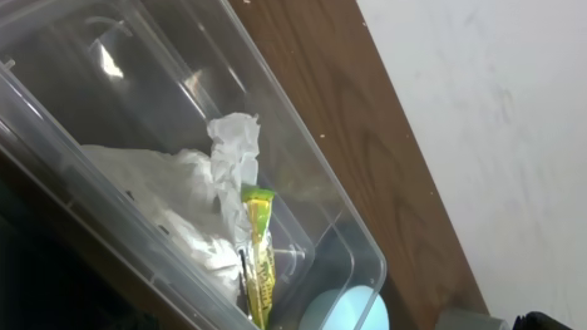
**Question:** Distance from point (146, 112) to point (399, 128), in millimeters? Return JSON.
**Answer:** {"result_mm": 361}

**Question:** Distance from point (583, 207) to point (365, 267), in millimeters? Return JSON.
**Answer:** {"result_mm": 365}

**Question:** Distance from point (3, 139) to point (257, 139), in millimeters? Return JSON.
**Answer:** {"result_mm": 163}

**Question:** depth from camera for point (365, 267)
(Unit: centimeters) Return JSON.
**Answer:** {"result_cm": 37.2}

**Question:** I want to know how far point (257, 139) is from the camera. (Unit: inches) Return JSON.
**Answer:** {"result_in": 13.2}

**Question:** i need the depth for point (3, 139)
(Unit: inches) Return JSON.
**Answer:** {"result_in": 10.7}

